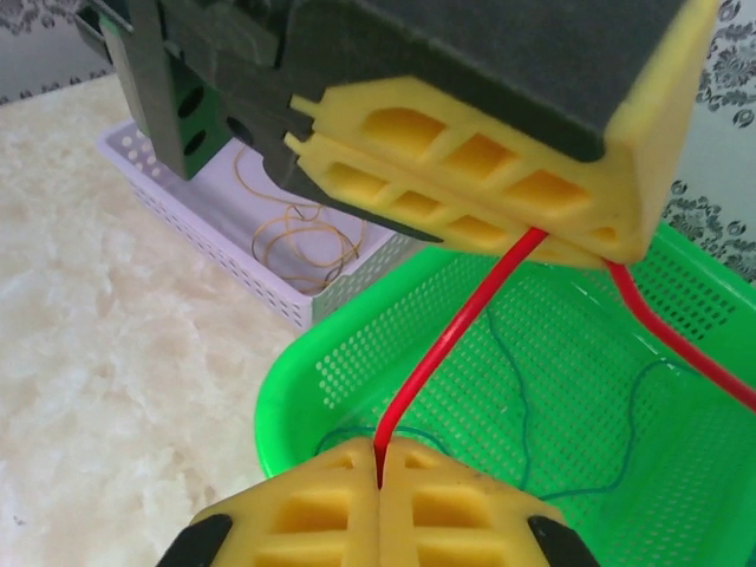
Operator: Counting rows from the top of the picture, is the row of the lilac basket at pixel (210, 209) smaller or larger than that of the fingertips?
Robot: smaller
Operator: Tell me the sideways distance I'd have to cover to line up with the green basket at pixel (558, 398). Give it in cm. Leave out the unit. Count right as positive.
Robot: 15.6
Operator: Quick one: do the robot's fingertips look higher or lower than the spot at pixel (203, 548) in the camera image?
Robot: higher
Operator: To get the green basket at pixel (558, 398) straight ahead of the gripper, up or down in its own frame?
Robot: down
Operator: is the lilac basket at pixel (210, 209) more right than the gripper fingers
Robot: no
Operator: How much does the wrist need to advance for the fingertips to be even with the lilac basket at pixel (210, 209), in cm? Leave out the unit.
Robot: 38.8
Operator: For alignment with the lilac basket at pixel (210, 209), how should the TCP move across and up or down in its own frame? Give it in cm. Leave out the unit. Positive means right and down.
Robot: (-16.8, 6.0)
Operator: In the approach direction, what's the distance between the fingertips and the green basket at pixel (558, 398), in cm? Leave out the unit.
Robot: 24.9
